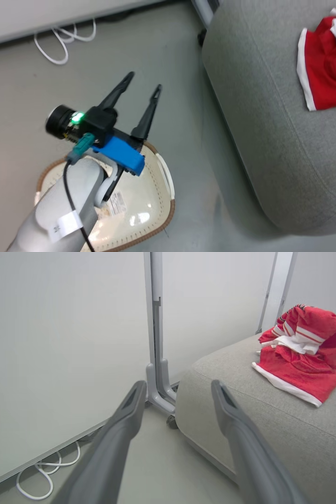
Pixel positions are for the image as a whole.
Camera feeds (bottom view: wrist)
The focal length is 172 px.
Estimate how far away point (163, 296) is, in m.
0.662
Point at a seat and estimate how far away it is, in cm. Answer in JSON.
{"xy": [310, 441], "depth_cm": 30.2}
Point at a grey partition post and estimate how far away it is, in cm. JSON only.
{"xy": [157, 338], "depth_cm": 71.8}
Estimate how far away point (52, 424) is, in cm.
51.7
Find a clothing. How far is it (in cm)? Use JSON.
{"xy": [299, 357], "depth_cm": 35.8}
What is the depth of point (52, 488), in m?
0.502
